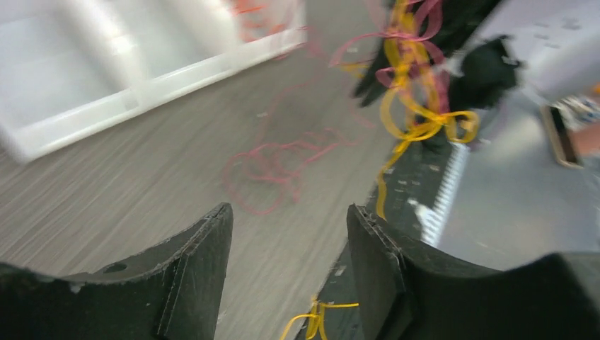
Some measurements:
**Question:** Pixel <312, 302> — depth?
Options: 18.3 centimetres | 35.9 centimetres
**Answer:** 35.9 centimetres

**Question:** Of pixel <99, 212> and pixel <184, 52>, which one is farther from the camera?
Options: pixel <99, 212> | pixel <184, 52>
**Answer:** pixel <184, 52>

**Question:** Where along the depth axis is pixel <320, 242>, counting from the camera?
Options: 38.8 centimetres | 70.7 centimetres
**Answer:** 38.8 centimetres

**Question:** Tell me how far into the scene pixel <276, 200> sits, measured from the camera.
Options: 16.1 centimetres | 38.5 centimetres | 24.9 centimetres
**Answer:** 38.5 centimetres

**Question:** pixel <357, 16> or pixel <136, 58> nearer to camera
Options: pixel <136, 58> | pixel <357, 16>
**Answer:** pixel <136, 58>

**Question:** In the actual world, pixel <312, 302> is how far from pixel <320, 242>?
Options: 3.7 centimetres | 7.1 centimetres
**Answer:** 7.1 centimetres

